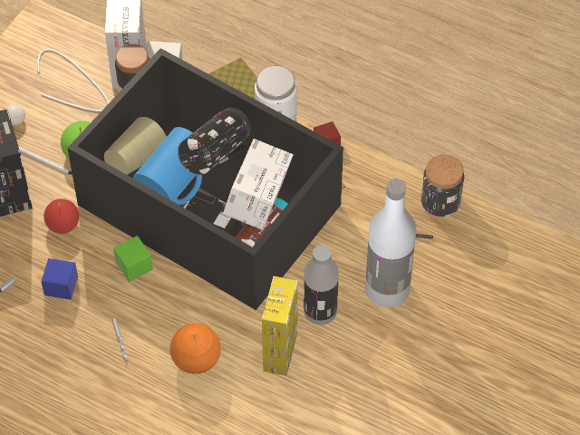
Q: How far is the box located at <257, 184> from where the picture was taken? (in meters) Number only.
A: 2.87
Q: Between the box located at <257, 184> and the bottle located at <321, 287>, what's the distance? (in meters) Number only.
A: 0.21
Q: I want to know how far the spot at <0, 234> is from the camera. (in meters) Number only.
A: 3.00
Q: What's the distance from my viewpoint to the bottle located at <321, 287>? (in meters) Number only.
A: 2.80
